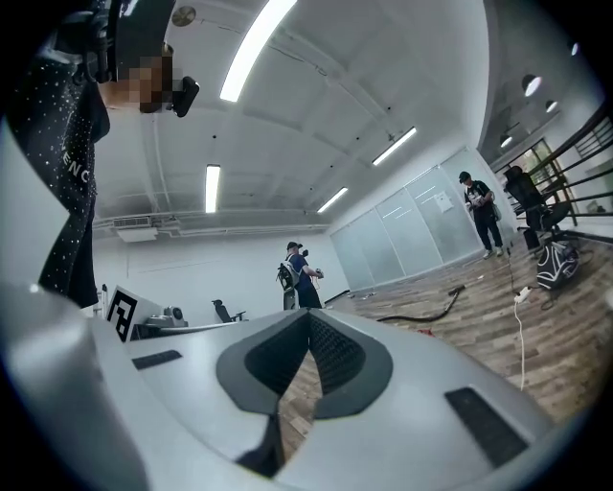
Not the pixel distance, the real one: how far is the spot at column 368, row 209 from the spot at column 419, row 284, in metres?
2.834 metres.
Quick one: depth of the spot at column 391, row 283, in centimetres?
425.0 centimetres.
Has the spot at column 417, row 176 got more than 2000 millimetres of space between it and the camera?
Yes.
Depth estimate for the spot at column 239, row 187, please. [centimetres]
364.2 centimetres.
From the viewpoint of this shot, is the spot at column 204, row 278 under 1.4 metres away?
No.
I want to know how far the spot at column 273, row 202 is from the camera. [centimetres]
489.1 centimetres.
